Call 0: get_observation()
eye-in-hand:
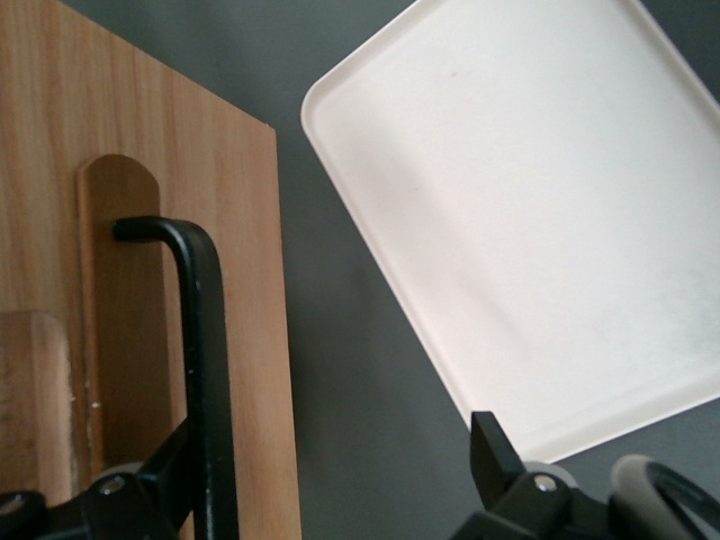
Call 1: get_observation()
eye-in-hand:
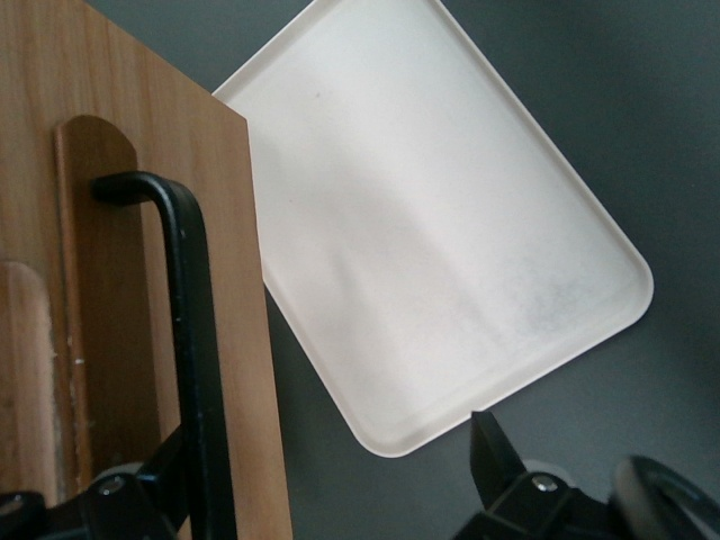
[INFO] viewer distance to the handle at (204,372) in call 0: 4.8 inches
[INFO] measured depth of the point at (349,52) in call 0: 15.7 inches
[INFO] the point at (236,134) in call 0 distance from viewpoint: 9.1 inches
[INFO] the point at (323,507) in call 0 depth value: 16.5 inches
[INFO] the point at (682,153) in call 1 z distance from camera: 12.5 inches
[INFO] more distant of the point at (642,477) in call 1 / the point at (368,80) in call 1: The point at (368,80) in call 1
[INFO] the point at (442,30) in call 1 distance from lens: 14.5 inches
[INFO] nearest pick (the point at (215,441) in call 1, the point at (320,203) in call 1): The point at (215,441) in call 1
